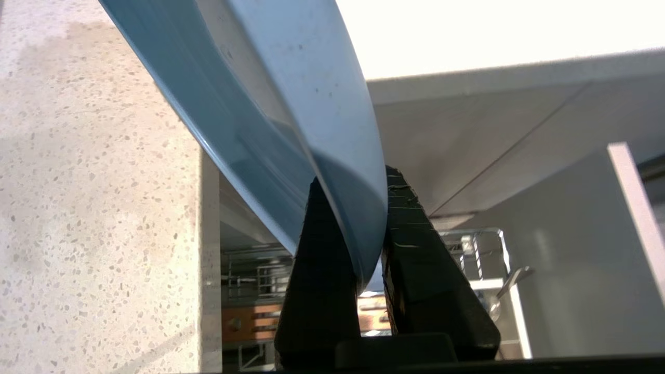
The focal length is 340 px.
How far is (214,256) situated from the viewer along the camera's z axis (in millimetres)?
222

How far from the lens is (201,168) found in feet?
0.713

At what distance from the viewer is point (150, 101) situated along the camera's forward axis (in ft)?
0.751

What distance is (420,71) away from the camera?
0.252m

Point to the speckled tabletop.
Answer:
(93, 197)

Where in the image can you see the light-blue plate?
[270, 104]

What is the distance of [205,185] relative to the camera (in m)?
0.219

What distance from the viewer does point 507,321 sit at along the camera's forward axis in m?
0.471
